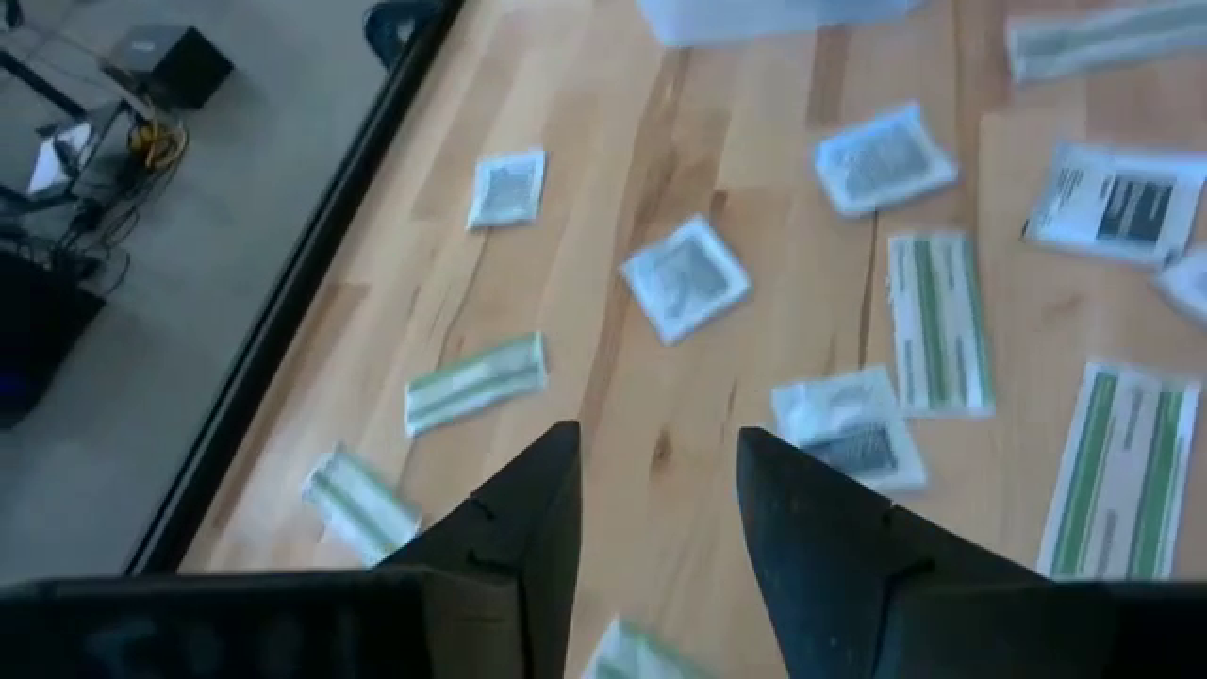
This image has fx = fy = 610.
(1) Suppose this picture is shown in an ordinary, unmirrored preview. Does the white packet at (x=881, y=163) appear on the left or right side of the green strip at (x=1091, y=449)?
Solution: left
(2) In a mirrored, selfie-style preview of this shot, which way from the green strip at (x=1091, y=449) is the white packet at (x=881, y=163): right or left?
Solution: right
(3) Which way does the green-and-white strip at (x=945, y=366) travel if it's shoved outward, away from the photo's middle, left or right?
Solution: right
